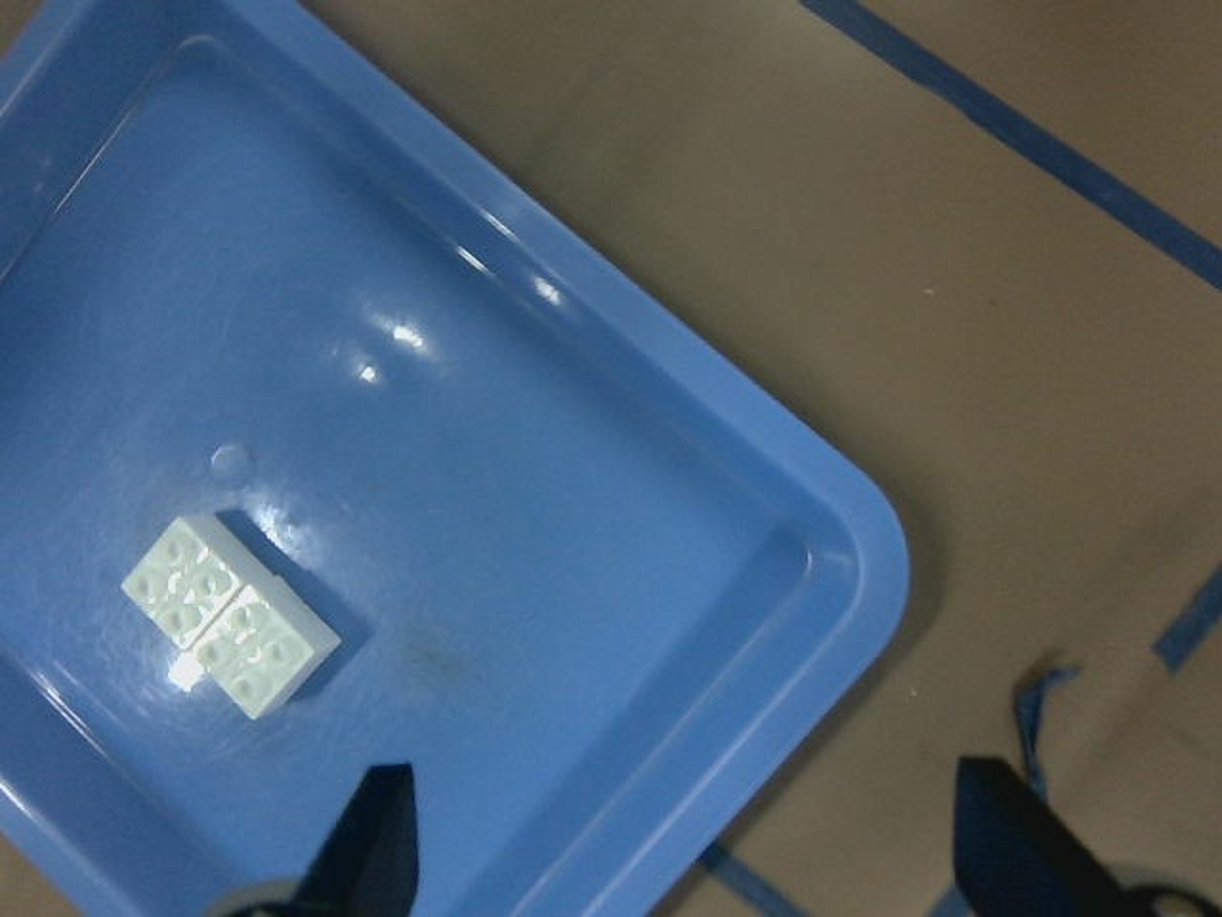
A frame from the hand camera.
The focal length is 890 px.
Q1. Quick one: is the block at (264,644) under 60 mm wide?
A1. Yes

